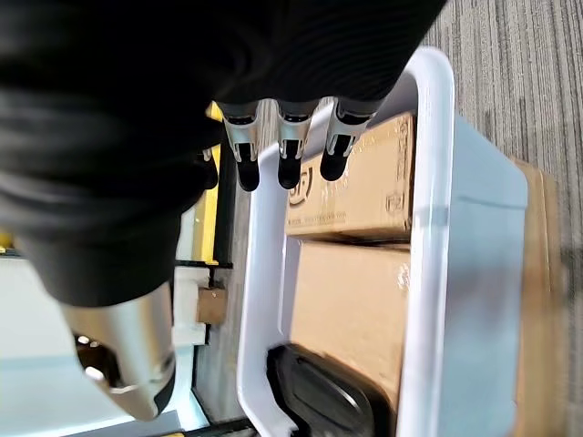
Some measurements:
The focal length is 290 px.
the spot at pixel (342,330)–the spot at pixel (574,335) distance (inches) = 14.9
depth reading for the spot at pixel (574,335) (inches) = 17.6
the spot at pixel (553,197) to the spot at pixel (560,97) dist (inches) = 6.7
